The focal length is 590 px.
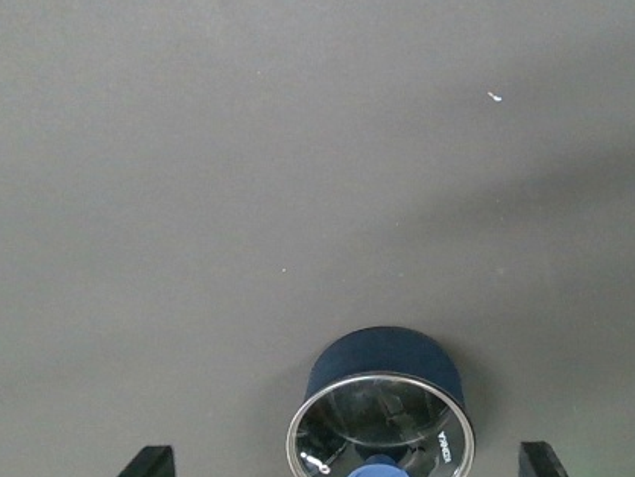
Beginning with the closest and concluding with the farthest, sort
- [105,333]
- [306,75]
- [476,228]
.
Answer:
[306,75], [476,228], [105,333]

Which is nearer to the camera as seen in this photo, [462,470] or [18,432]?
[462,470]

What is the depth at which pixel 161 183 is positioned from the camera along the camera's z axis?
0.546m

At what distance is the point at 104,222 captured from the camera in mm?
569

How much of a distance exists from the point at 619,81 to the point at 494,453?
0.404 m

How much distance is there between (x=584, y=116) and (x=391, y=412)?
0.997ft

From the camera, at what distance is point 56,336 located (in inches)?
24.82

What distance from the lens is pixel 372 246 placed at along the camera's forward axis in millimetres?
542

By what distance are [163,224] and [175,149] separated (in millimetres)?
73

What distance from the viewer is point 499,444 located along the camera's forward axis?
2.021 ft

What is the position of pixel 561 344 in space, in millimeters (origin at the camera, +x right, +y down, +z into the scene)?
(241, 105, 556)

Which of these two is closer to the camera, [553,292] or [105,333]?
[553,292]

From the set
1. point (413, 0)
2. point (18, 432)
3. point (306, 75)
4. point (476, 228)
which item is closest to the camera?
point (413, 0)

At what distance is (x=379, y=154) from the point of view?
50.7cm

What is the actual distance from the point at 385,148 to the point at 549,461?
39.6cm

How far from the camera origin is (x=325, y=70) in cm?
48.5

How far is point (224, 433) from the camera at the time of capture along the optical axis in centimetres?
65.6

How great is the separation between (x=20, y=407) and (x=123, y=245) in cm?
25.1

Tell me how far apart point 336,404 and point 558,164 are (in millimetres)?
286

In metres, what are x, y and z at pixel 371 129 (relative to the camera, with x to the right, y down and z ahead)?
(0.046, -0.092, 0.499)

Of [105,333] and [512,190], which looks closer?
[512,190]

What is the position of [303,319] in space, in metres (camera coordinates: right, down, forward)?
(-0.013, 0.080, 0.584)

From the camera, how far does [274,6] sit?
471 millimetres
